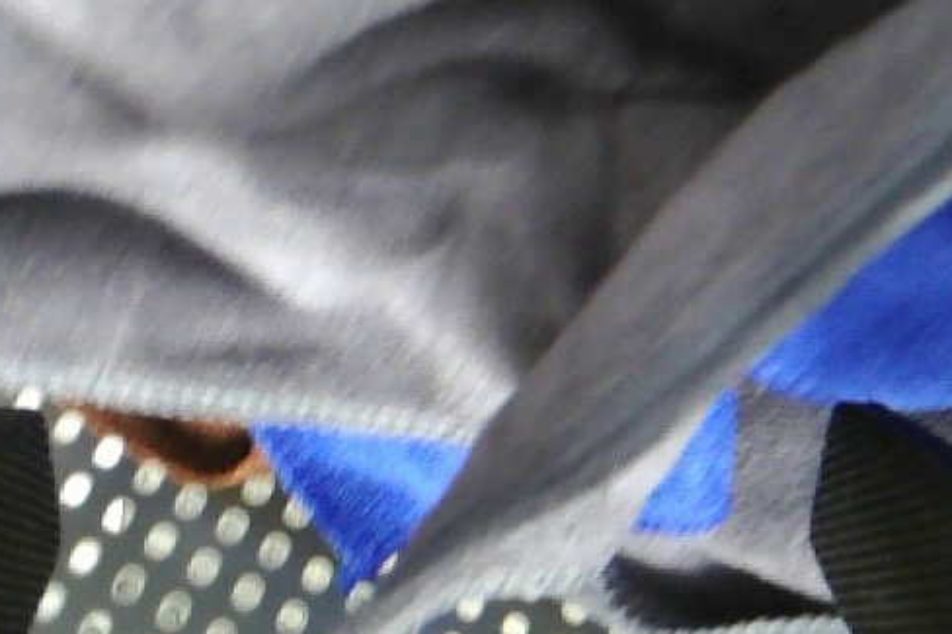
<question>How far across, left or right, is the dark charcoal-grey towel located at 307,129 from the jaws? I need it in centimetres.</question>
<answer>Looks like 1.6 centimetres left.</answer>
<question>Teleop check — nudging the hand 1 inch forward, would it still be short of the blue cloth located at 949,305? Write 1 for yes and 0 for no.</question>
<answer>0</answer>
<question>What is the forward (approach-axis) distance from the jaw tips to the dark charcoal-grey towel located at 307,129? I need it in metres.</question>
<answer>The dark charcoal-grey towel located at 307,129 is 0.013 metres ahead.</answer>
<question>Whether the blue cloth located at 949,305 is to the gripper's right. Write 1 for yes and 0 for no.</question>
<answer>1</answer>
